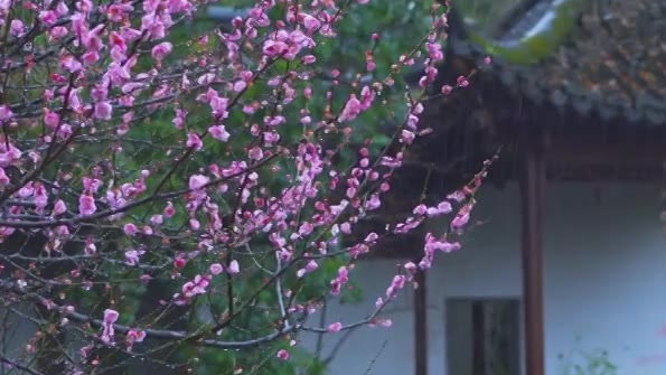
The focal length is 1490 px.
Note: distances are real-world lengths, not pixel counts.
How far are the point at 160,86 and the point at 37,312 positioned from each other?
4.08 ft

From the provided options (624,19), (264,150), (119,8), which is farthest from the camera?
(624,19)

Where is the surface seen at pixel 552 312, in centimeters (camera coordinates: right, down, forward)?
(182, 104, 1229)

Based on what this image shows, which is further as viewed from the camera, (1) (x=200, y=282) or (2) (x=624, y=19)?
(2) (x=624, y=19)

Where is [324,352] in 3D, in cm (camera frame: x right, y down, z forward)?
(-6, 119, 1080)

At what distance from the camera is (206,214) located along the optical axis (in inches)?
204

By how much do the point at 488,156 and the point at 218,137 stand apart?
6.67 m

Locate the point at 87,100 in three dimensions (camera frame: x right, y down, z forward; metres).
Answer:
(-0.73, -0.26, 4.45)

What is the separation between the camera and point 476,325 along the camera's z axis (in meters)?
12.7

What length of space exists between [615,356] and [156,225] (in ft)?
27.3

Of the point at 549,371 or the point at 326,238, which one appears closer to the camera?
the point at 326,238

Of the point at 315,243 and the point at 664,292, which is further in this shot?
the point at 664,292

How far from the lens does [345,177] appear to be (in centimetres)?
570

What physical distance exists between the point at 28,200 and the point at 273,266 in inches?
176

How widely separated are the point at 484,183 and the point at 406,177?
608 mm

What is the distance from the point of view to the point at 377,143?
27.4 ft

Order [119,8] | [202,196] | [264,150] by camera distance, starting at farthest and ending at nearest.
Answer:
[264,150], [202,196], [119,8]

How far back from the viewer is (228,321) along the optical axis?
4.08m

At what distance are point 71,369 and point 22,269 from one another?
0.79 metres

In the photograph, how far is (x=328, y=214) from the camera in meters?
4.88

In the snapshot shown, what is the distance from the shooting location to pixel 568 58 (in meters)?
10.1

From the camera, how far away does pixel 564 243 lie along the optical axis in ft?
40.7

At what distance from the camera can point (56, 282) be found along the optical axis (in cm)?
393
